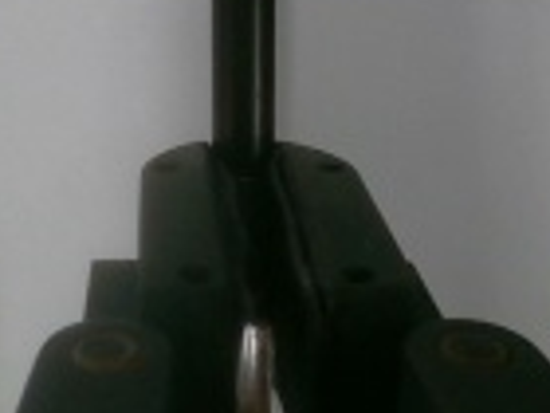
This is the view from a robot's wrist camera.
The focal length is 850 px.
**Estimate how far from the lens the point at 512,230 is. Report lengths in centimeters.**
The estimated depth of the point at 512,230 from the camera is 19.6 centimeters.

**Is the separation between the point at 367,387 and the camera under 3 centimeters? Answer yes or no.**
No

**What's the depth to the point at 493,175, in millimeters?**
Along the camera's viewing axis, the point at 493,175 is 193 millimeters out.

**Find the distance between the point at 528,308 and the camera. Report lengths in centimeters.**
The camera sees the point at 528,308 at a depth of 19.8 centimeters.

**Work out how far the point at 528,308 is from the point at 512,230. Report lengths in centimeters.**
The vector from the point at 528,308 to the point at 512,230 has a length of 1.8 centimeters.

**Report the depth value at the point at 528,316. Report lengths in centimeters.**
The camera is separated from the point at 528,316 by 19.8 centimeters.

